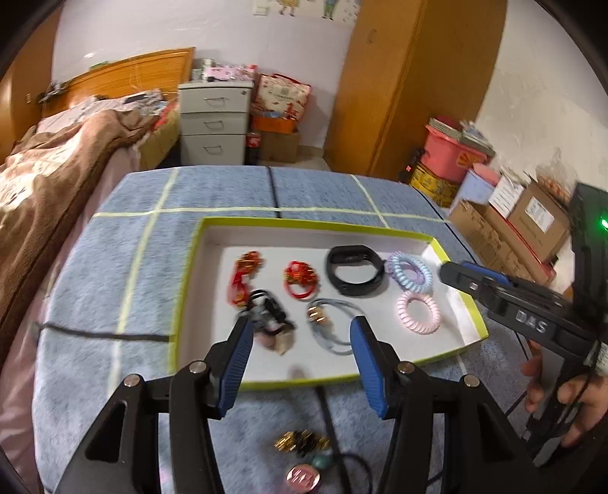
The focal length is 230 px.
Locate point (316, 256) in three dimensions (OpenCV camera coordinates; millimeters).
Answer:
(17, -6, 245)

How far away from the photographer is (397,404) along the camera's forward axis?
2.45 inches

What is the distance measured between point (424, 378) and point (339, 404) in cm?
10.1

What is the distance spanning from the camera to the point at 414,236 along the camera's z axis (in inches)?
10.45

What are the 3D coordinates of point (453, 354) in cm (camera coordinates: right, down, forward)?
(14.3, 8.7, 17.2)

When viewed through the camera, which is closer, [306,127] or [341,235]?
[341,235]

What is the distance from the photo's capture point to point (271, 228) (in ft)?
0.756

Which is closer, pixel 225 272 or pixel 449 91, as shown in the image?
pixel 225 272

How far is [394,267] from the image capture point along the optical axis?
234mm

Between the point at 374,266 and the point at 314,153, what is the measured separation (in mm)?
1725

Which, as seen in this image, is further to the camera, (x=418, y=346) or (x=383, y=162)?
(x=383, y=162)

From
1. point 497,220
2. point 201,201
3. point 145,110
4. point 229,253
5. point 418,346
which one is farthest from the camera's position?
point 145,110

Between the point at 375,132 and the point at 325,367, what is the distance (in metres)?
1.122

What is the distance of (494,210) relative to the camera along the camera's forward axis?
690 mm

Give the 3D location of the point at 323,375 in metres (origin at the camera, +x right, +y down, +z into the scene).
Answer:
(0.017, 0.085, 0.160)

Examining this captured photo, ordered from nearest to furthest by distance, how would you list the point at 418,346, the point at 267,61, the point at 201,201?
the point at 418,346 → the point at 201,201 → the point at 267,61

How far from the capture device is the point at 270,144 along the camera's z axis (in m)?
1.430

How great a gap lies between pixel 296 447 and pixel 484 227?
30.48 inches

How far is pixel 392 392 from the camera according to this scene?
2.64 inches

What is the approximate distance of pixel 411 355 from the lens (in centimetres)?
18.3

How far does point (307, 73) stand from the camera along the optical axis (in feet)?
4.122

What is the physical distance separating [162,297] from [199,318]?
41 millimetres

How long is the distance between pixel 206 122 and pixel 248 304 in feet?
4.079
